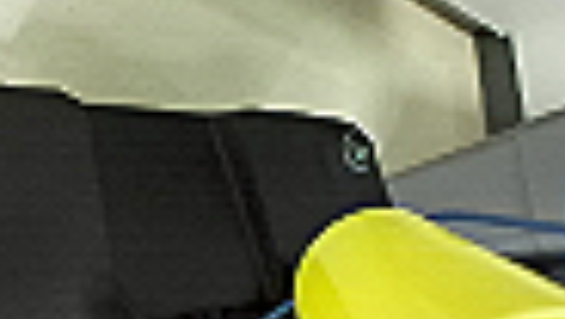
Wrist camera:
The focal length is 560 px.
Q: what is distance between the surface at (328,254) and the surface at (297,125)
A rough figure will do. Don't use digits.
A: five hundred thirty millimetres
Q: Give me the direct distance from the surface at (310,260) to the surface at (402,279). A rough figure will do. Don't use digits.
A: forty-three millimetres
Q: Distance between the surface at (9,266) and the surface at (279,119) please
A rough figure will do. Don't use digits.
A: three hundred seventy-eight millimetres
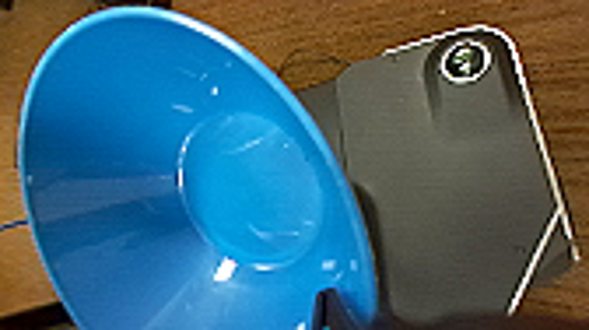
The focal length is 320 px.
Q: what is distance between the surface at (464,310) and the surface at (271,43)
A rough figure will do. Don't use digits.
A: six hundred forty-four millimetres
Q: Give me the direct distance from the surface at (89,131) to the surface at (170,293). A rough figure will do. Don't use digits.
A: ninety-five millimetres
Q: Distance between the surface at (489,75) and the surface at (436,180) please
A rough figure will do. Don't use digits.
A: one hundred forty-four millimetres
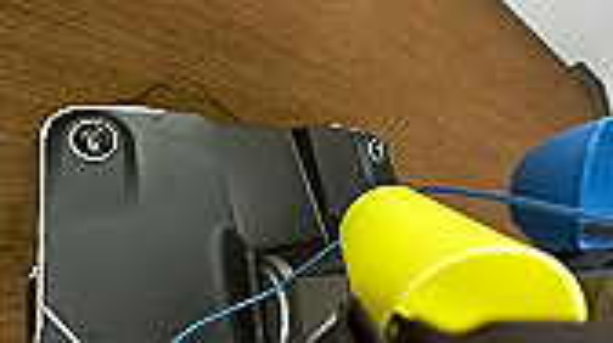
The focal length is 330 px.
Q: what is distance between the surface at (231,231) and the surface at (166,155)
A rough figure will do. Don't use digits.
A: one hundred forty-four millimetres
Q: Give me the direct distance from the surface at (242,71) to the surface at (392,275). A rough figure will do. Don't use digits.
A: seven hundred forty-one millimetres
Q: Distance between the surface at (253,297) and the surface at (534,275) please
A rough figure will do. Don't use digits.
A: three hundred thirty-two millimetres
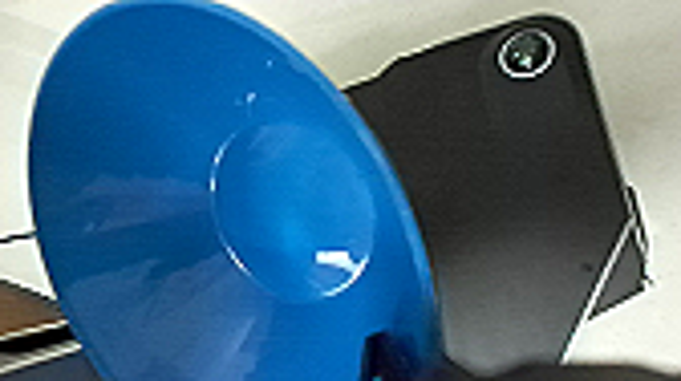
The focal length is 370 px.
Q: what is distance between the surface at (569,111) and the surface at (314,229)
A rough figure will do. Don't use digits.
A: three hundred thirty-three millimetres
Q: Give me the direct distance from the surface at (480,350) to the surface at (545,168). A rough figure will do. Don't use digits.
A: one hundred ninety-nine millimetres
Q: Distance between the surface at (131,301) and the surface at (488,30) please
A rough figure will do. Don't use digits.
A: four hundred thirty-seven millimetres
